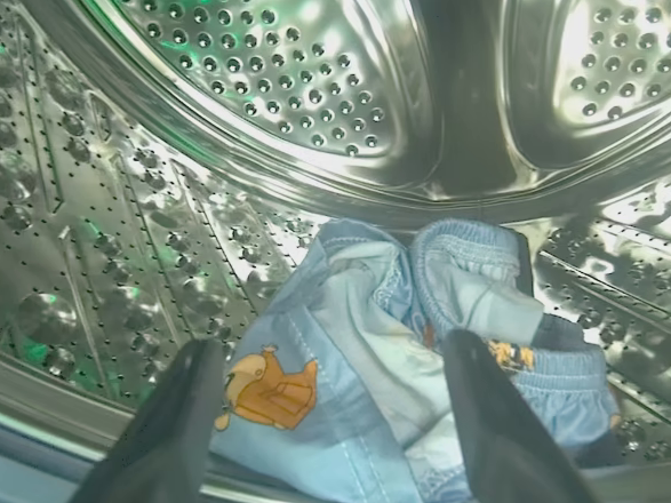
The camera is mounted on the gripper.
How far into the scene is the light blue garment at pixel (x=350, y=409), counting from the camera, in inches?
7.2 in
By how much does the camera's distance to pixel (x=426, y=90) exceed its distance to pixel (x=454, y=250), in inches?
5.3 in
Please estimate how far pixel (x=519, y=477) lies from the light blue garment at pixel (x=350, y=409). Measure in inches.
4.4 in
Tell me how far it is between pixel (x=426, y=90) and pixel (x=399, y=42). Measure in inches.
1.5 in
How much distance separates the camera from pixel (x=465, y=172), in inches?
16.1 in
